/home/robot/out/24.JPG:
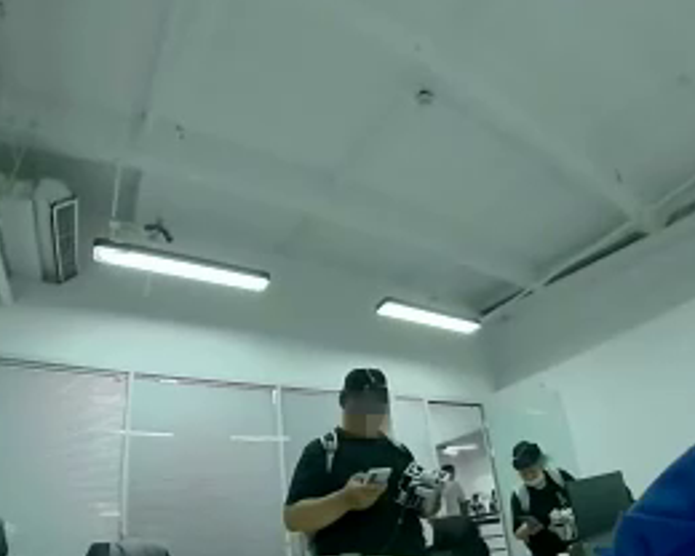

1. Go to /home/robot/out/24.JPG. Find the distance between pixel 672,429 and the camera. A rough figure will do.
279cm
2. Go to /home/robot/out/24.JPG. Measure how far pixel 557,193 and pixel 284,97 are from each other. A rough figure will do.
235cm
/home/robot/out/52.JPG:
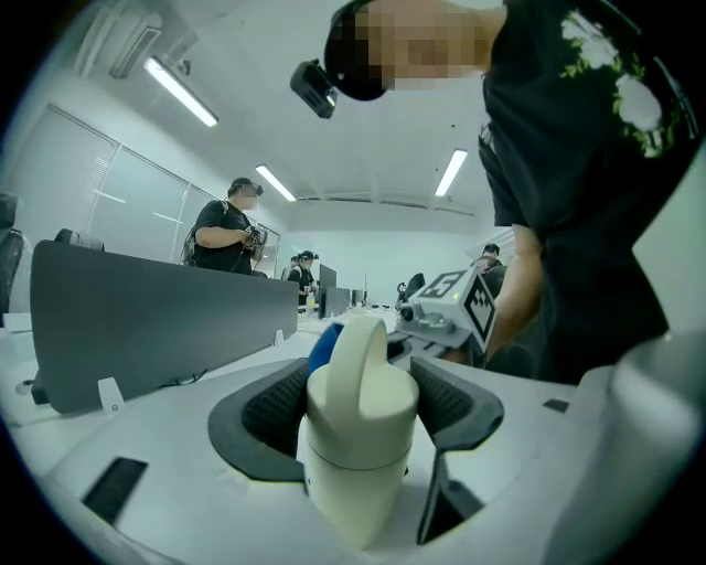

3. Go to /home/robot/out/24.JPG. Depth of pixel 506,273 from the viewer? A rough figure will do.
403cm
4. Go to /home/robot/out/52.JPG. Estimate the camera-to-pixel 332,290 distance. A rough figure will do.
122cm
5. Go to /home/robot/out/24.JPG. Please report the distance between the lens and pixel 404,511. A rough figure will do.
133cm
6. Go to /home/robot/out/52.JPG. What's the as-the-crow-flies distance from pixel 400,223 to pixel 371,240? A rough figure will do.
88cm
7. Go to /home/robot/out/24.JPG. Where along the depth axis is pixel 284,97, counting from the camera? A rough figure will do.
252cm
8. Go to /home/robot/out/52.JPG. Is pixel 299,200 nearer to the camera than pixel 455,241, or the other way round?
pixel 455,241
